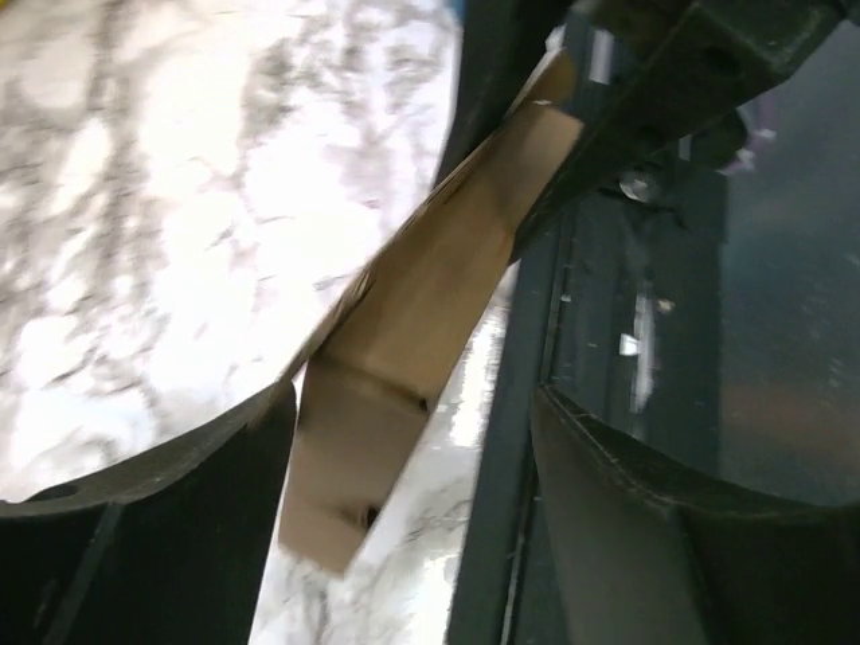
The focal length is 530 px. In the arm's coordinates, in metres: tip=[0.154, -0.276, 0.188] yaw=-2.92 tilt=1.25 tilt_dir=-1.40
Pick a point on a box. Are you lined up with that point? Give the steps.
Box: at (430, 316)
Spot straight below the gripper: (411, 395)
Gap right in the image ≈ 0.003 m
Gap up in the image ≈ 0.020 m
Image right, in the arm's axes = (cos(yaw), sin(yaw)) = (cos(-2.92), sin(-2.92)) = (-0.976, -0.220)
Image up, in the arm's axes = (-sin(yaw), cos(yaw)) = (0.220, -0.976)
Move = gap right × image right + gap up × image up = 0.003 × (-0.976, -0.220) + 0.020 × (0.220, -0.976) = (0.001, -0.020) m
Target = tip + move = (0.154, -0.276) + (0.001, -0.020) = (0.155, -0.296) m
Distance to move = √(0.001² + (-0.020)²) = 0.02002 m
Lined up (within 0.02 m)? 0.02002 ≥ 0.02, so no
